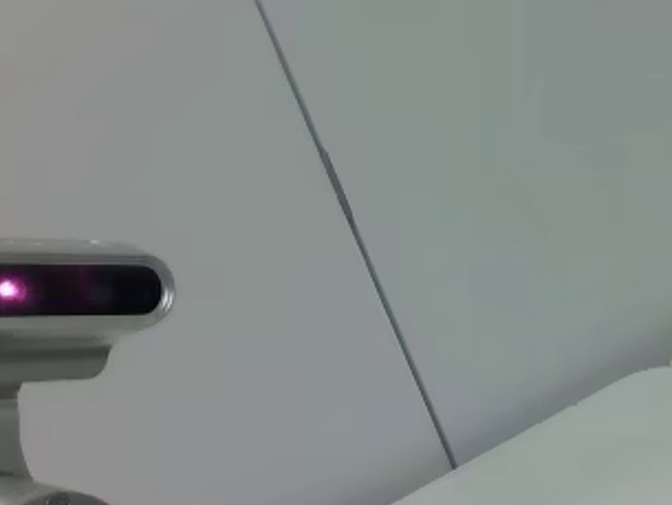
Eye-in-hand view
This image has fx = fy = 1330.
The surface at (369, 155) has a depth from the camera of 0.89 m.
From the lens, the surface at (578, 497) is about 0.76 m away.
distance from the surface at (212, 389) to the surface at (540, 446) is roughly 0.22 m
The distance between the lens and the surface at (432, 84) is 0.90 m.
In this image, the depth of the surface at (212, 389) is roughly 0.88 m.
